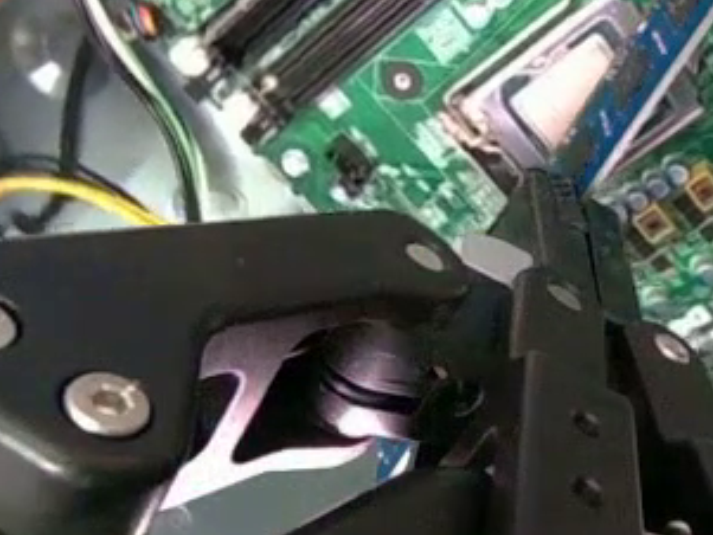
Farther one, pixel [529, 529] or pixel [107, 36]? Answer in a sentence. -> Comparing pixel [107, 36] and pixel [529, 529], the more distant object is pixel [107, 36].
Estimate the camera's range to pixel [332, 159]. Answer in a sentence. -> The distance from the camera to pixel [332, 159] is 29.3 centimeters.
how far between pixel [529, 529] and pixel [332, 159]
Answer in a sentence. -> The real-world distance between pixel [529, 529] and pixel [332, 159] is approximately 22.5 centimeters.
